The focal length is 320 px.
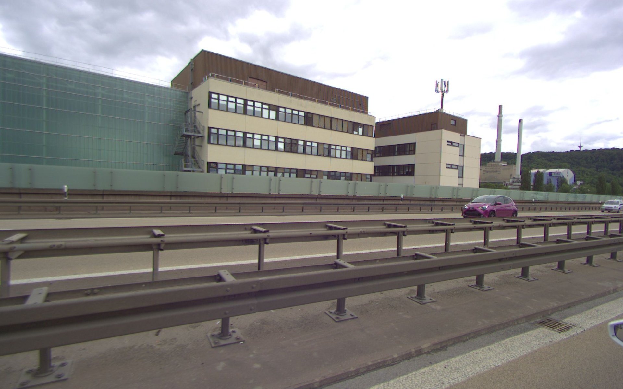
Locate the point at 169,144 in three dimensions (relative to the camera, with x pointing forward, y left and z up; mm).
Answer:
(44804, 20208, 7047)

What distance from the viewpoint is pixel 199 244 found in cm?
433

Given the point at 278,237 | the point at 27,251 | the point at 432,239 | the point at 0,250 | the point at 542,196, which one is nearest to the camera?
the point at 0,250

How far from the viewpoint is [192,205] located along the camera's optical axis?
57.5 feet

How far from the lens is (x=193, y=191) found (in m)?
17.4

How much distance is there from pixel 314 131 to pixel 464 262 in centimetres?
4694

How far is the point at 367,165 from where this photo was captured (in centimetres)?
5769

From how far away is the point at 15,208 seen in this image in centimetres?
1394

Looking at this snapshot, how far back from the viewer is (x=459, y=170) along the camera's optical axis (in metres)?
63.0

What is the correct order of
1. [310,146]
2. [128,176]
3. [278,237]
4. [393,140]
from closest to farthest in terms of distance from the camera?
[278,237], [128,176], [310,146], [393,140]

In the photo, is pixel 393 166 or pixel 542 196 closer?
pixel 542 196

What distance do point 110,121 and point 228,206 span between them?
3176 cm

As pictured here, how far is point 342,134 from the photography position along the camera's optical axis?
2111 inches

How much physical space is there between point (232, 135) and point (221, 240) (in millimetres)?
47481

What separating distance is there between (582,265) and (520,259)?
3060mm

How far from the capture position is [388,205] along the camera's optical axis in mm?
25020

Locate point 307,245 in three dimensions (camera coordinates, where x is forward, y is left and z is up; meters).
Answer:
(7.32, 0.15, -1.08)

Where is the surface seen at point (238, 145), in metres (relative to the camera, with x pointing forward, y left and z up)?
(42.40, 10.04, 6.56)

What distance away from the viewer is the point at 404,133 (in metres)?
63.7

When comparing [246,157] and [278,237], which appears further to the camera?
[246,157]

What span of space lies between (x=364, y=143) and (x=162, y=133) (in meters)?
32.6

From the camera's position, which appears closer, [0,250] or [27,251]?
[0,250]

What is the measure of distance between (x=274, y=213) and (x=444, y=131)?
4983cm
